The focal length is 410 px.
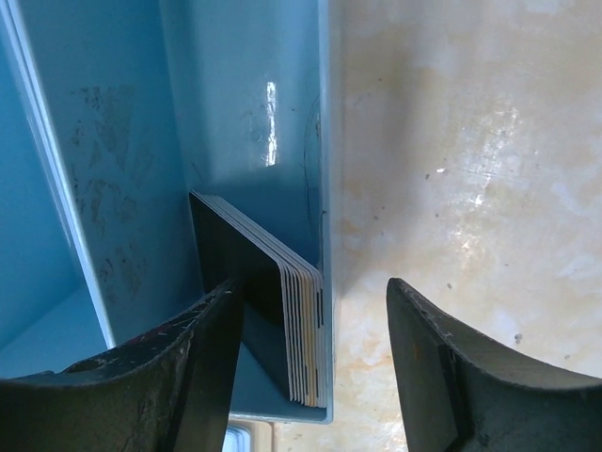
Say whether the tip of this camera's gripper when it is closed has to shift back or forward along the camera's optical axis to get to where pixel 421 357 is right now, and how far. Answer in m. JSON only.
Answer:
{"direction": "back", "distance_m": 0.053}

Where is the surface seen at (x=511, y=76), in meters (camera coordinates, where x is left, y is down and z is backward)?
(-0.078, -0.055, -0.145)

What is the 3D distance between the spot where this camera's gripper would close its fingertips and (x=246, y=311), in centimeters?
3.1

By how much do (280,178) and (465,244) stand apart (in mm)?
86

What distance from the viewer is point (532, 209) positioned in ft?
0.535

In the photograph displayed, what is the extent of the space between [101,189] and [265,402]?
0.089 metres

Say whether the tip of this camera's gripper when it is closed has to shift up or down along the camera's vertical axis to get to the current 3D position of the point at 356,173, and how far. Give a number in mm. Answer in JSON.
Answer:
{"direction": "up", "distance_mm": 44}

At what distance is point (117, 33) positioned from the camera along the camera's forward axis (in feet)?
0.438

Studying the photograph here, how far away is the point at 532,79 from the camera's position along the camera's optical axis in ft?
0.473

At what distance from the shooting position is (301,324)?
13.6 cm

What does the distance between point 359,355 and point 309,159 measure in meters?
0.107

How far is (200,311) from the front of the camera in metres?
0.107

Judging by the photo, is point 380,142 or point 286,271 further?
point 380,142

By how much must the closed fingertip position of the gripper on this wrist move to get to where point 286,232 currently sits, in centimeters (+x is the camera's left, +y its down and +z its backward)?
(1.2, -1.9, -3.7)

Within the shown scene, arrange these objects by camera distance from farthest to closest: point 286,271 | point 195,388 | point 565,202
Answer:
1. point 565,202
2. point 286,271
3. point 195,388

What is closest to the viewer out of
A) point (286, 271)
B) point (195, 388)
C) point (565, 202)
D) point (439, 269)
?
point (195, 388)

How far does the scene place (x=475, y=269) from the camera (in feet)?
0.588

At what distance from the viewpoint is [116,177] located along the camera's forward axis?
13.5cm

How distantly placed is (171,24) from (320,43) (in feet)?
0.195

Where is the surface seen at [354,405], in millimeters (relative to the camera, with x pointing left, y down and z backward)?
(-30, 101, -227)

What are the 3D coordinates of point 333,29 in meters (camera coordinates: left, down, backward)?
(-0.012, -0.073, -0.150)

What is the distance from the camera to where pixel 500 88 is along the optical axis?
5.82 inches

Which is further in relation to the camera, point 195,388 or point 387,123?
point 387,123

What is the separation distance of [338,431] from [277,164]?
164 mm

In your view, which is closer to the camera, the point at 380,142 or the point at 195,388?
the point at 195,388

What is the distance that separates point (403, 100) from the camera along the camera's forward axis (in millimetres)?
157

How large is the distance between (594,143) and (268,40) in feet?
0.430
